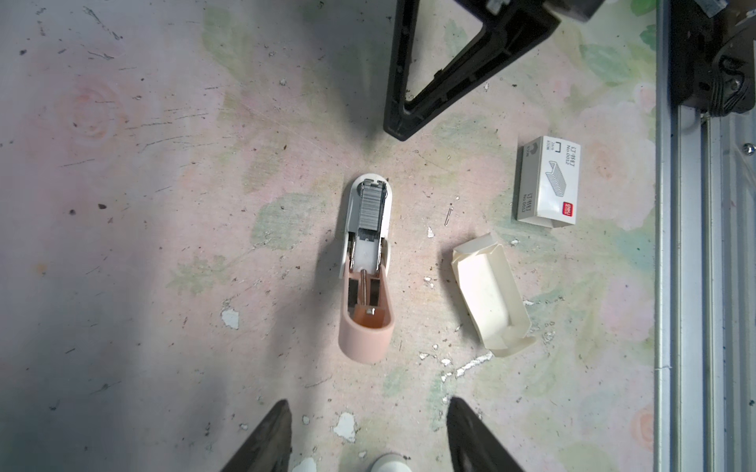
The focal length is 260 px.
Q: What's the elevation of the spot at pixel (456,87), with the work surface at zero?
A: 0.062 m
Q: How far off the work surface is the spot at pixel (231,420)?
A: 0.000 m
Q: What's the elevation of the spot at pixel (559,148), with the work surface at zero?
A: 0.016 m
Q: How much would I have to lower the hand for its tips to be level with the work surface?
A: 0.076 m
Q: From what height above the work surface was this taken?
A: 0.173 m
